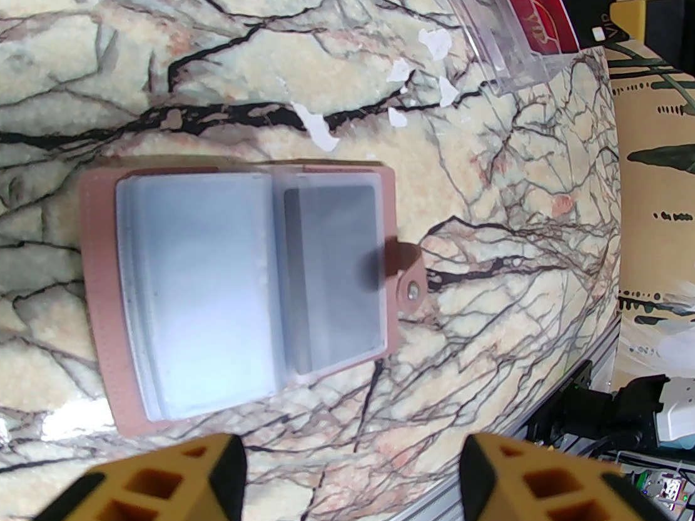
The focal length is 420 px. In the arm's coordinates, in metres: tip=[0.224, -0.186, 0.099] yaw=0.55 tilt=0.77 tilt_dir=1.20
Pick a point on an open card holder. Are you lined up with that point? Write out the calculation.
Open card holder: pixel (101, 289)
Going straight down, the gripper lands at: (207, 356)
Offset right in the image ≈ -0.041 m
Offset up in the image ≈ 0.029 m
Image right, in the arm's axes = (cos(yaw), sin(yaw)) = (cos(0.55), sin(0.55)) = (0.853, 0.523)
Image up, in the arm's axes = (-sin(yaw), cos(yaw)) = (-0.523, 0.853)
Move = offset right * image right + offset up * image up = -0.041 * (0.853, 0.523) + 0.029 * (-0.523, 0.853) = (-0.050, 0.003) m
New position = tip + move = (0.224, -0.186) + (-0.050, 0.003) = (0.174, -0.183) m
Length of the move = sqrt((-0.050)^2 + 0.003^2) = 0.050 m
Lined up (within 0.02 m)? 0.050 >= 0.02, so no
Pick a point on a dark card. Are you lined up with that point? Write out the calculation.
Dark card: pixel (330, 277)
Going straight down, the gripper lands at: (207, 356)
Offset right in the image ≈ 0.062 m
Offset up in the image ≈ 0.028 m
Image right, in the arm's axes = (cos(yaw), sin(yaw)) = (cos(0.55), sin(0.55)) = (0.853, 0.523)
Image up, in the arm's axes = (-sin(yaw), cos(yaw)) = (-0.523, 0.853)
Move = offset right * image right + offset up * image up = 0.062 * (0.853, 0.523) + 0.028 * (-0.523, 0.853) = (0.038, 0.056) m
New position = tip + move = (0.224, -0.186) + (0.038, 0.056) = (0.262, -0.130) m
Length of the move = sqrt(0.038^2 + 0.056^2) = 0.068 m
Lined up (within 0.02 m)? 0.068 >= 0.02, so no
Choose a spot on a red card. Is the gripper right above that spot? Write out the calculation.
Red card: pixel (542, 7)
Going straight down, the gripper lands at: (207, 356)
Offset right in the image ≈ 0.230 m
Offset up in the image ≈ 0.228 m
Image right, in the arm's axes = (cos(yaw), sin(yaw)) = (cos(0.55), sin(0.55)) = (0.853, 0.523)
Image up, in the arm's axes = (-sin(yaw), cos(yaw)) = (-0.523, 0.853)
Move = offset right * image right + offset up * image up = 0.230 * (0.853, 0.523) + 0.228 * (-0.523, 0.853) = (0.077, 0.315) m
New position = tip + move = (0.224, -0.186) + (0.077, 0.315) = (0.301, 0.129) m
Length of the move = sqrt(0.077^2 + 0.315^2) = 0.324 m
Lined up (within 0.02 m)? 0.324 >= 0.02, so no
